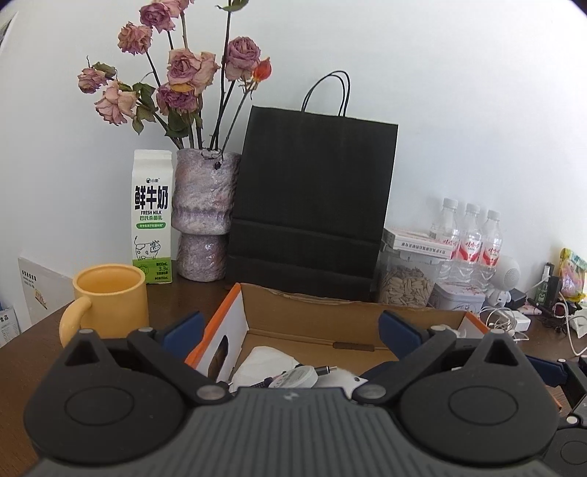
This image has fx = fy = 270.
Input: Looking at this photo, what's the depth of the surface at (192, 332)?
(a) 0.065 meters (b) 0.116 meters (c) 0.206 meters (d) 0.037 meters
Output: b
Input: What's the 3D distance the surface at (336, 310) to the surface at (456, 163)?
(a) 0.432 meters (b) 0.930 meters
Output: a
Input: Find which of the surface at (327, 302) and the surface at (471, 411) lies farther from the camera.
(a) the surface at (327, 302) (b) the surface at (471, 411)
Output: a
Input: The surface at (336, 310) — depth?
(a) 0.101 meters (b) 0.226 meters (c) 0.338 meters (d) 0.151 meters
Output: c
